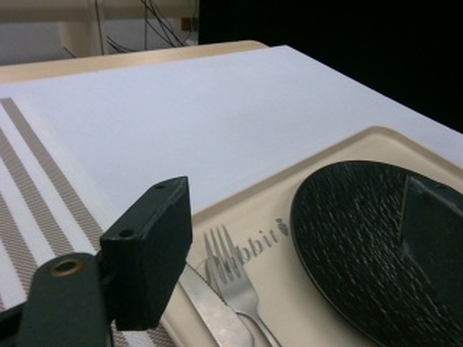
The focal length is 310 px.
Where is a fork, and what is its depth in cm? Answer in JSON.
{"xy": [224, 262], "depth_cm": 24.1}
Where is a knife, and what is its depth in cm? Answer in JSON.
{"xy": [229, 330], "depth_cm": 20.3}
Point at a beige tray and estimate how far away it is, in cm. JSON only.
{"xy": [306, 323], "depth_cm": 21.8}
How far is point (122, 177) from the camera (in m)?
0.291
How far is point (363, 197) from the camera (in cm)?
31.5
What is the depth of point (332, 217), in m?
0.285
